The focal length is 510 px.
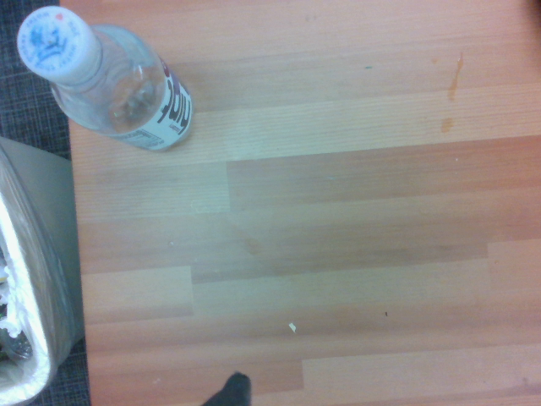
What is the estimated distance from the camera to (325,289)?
43.7cm

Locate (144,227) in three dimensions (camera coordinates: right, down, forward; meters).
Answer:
(-0.109, 0.026, 0.440)

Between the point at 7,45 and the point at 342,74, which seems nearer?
the point at 342,74

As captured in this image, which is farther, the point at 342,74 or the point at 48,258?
the point at 48,258

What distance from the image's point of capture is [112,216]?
0.440 m

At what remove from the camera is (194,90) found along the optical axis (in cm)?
44.1

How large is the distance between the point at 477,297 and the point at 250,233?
0.198 m

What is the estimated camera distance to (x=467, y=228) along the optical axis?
1.432 ft

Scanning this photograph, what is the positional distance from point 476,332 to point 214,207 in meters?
0.245

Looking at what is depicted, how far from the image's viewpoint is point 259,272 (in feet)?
1.438

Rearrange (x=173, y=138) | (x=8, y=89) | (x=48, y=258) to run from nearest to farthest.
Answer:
(x=173, y=138) < (x=48, y=258) < (x=8, y=89)

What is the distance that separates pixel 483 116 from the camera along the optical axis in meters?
0.438

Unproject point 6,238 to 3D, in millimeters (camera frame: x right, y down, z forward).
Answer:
(-268, 41, 524)

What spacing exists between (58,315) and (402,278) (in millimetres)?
377

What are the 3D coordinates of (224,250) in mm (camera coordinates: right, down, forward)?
(-40, 45, 439)

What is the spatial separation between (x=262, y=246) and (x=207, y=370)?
114 mm

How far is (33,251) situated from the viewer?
54.0cm

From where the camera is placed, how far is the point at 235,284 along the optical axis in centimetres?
43.8

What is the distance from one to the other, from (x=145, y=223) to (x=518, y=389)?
13.57 inches

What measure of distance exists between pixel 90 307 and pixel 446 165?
326 millimetres

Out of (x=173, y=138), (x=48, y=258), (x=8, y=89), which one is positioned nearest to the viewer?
(x=173, y=138)

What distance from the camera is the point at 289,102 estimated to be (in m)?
0.440
